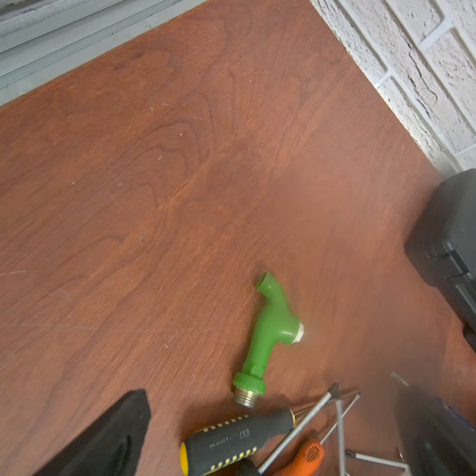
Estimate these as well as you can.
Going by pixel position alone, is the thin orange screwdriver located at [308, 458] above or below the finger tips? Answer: The thin orange screwdriver located at [308, 458] appears below the finger tips in the shot.
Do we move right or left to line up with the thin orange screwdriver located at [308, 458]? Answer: The thin orange screwdriver located at [308, 458] lies to the gripper's right.
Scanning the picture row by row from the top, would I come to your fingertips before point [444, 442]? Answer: Yep.
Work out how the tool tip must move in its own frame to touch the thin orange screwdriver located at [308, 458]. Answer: The TCP reaches the thin orange screwdriver located at [308, 458] after a tool-frame translation of 29 mm to the right, 182 mm down and 70 mm forward.
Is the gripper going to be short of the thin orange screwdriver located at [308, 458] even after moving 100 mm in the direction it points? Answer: Nope.
